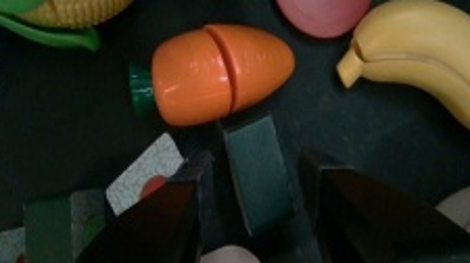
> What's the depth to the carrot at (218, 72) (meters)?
0.153 m.
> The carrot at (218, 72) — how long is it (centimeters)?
6.8 cm.
